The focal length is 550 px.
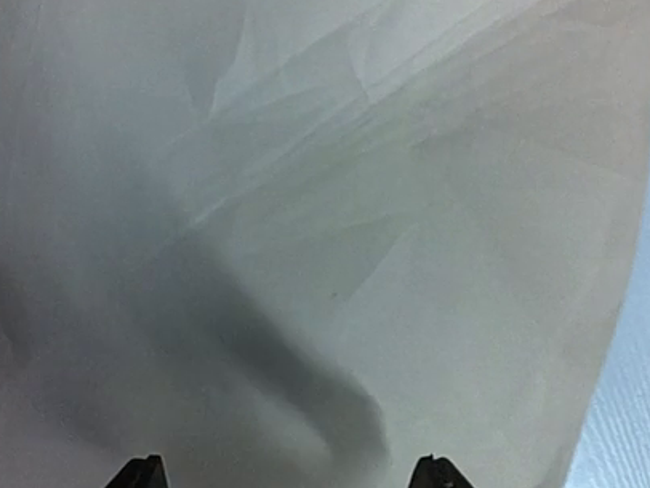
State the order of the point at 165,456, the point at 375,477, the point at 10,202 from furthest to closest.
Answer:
the point at 375,477 → the point at 165,456 → the point at 10,202

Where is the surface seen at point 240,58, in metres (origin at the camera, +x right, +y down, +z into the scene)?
(-0.017, -0.037, 0.103)

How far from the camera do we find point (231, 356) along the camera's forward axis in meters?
0.11

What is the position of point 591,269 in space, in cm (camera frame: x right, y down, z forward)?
(8.1, 0.9, 15.2)

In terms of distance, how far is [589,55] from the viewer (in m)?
0.14

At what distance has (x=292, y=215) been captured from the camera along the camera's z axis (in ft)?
0.37

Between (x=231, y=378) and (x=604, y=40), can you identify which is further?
(x=604, y=40)

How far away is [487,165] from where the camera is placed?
0.13 m

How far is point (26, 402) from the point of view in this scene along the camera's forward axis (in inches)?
3.87

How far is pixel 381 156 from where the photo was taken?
119 mm

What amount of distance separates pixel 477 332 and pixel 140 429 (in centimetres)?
8.6

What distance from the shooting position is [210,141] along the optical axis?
0.342 ft

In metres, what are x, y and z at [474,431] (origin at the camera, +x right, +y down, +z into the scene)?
(0.043, 0.053, 0.145)

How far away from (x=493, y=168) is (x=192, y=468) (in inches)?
3.99

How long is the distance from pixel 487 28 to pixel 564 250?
0.215 ft

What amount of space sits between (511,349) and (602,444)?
0.07 metres

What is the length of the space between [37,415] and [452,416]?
103mm

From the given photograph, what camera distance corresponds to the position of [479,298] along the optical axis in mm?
136

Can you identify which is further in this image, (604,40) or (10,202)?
(604,40)

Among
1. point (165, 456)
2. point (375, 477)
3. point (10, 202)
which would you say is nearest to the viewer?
point (10, 202)

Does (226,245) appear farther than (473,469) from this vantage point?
No

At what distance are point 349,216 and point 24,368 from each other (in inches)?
3.00

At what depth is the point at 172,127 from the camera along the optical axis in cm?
10.1
